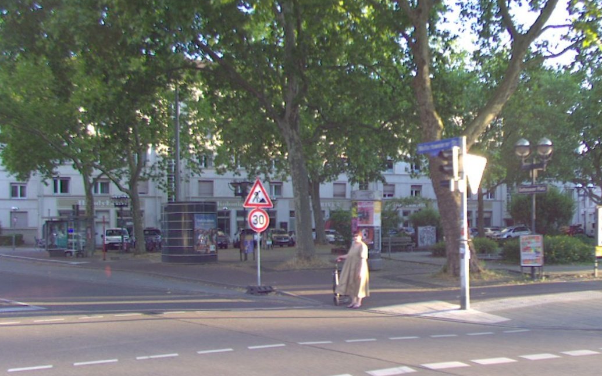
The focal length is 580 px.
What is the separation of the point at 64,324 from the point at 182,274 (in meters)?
12.6

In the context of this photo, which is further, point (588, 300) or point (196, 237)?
point (196, 237)

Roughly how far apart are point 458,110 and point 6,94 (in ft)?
65.9

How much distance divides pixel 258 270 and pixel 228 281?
4357 millimetres

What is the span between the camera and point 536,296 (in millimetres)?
12320

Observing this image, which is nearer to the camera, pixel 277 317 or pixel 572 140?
pixel 277 317

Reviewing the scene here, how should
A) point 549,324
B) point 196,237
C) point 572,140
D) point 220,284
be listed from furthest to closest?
point 572,140 → point 196,237 → point 220,284 → point 549,324

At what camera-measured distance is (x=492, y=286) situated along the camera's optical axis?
15.0 metres

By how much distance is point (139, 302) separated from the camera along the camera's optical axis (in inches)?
570

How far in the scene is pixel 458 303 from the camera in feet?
39.0

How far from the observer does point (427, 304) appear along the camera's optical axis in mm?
12095

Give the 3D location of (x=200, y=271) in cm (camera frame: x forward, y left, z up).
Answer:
(2363, 392, -327)

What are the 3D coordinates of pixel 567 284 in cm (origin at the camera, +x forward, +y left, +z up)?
(1419, -689, -241)

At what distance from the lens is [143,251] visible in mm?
35845

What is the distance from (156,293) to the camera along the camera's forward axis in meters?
17.2

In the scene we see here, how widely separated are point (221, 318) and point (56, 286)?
37.8 feet

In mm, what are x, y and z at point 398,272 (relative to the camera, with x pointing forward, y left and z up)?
(19966, -3433, -2879)

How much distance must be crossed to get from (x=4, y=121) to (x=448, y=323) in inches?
1163

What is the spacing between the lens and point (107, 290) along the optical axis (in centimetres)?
1835

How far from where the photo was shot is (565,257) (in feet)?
63.8

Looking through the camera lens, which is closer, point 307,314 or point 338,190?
point 307,314

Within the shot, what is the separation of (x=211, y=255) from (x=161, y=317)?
15.6m

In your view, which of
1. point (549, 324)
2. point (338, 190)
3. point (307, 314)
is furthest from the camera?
point (338, 190)
